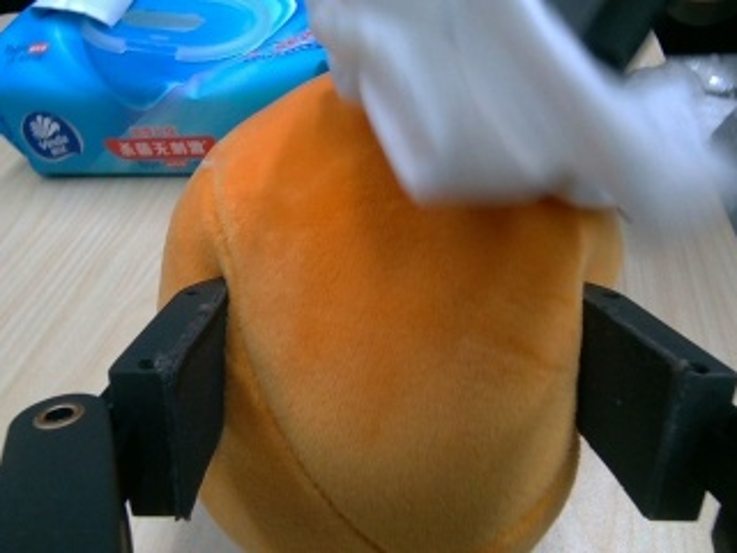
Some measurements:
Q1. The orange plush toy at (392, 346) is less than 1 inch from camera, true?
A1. No.

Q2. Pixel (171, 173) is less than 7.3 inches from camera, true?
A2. No.

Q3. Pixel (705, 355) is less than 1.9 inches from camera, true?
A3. No.

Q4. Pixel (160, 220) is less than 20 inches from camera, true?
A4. Yes.

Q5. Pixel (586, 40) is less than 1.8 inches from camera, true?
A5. No.

